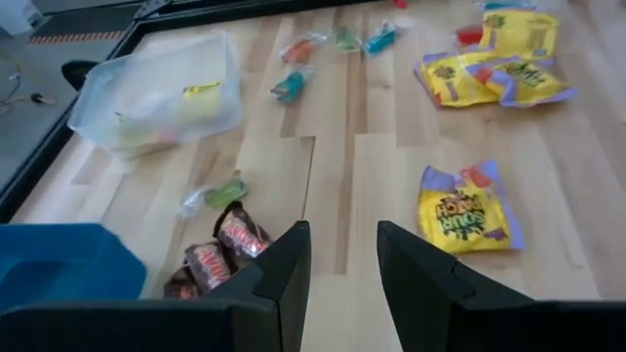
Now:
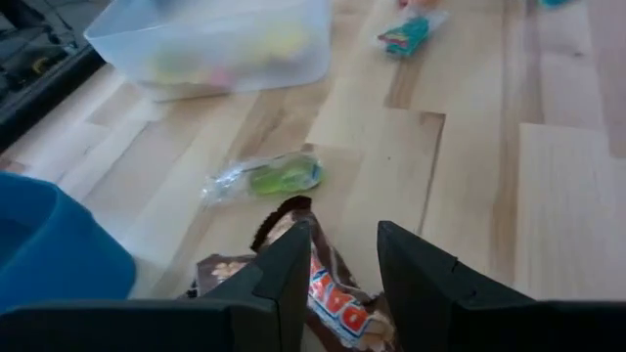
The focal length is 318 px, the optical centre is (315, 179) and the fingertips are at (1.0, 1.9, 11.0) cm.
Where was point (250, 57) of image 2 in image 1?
[189, 118]
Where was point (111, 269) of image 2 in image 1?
[133, 269]
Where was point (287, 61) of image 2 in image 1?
[213, 116]
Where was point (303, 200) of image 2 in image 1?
[237, 203]
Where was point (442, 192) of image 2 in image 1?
[314, 186]
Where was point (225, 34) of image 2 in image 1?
[169, 110]
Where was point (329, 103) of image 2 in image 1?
[246, 140]
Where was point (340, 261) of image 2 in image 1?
[262, 230]
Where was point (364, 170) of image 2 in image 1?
[270, 180]
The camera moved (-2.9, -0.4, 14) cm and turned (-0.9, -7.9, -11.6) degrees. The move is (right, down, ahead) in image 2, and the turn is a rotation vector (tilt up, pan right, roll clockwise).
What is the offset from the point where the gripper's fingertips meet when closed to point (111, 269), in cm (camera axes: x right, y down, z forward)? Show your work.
Match in image 1: (133, 269)
Lens distortion: small
Corrected for the turn = (133, 269) rotated by (0.9, 7.9, 11.6) degrees = (175, 226)
Parallax in x = 175 - 111 = 64 px
Pixels from centre = 175 - 315 = -140 px
Depth = (focal length * move right - pixels from centre * move ahead) / parallax = (318 * (-2.9) - (-140) * 14) / 64 = (-922.2 - (-1960)) / 64 = 1037.8 / 64 = 16.2 cm
Right of the camera: about -10.6 cm
Down from the camera: about 4.7 cm
From the fingertips = (right, down, depth) - fingertips = (-10.6, 4.7, 16.2) - (1.0, 1.9, 11.0) = (-11.6, 2.8, 5.2) cm
If I closed now, would that point be between the fingertips? no
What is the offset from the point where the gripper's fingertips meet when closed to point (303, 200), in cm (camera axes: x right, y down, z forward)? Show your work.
Match in image 1: (237, 203)
Lens distortion: small
Corrected for the turn = (237, 203) rotated by (0.9, 7.9, 11.6) degrees = (279, 186)
Parallax in x = 279 - 303 = -24 px
Pixels from centre = 279 - 315 = -36 px
Depth = (focal length * move right - pixels from centre * move ahead) / parallax = (318 * (-2.9) - (-36) * 14) / (-24) = (-922.2 - (-504)) / (-24) = -418.2 / (-24) = 17.4 cm
Right of the camera = (x - centre x) * depth / focal length = (303 - 315) * 17.4 / 318 = -0.7 cm
Down from the camera = (y - centre y) * depth / focal length = (200 - 179) * 17.4 / 318 = 1.1 cm
From the fingertips = (right, down, depth) - fingertips = (-0.7, 1.1, 17.4) - (1.0, 1.9, 11.0) = (-1.7, -0.8, 6.4) cm
If I closed now, would that point be between the fingertips? no
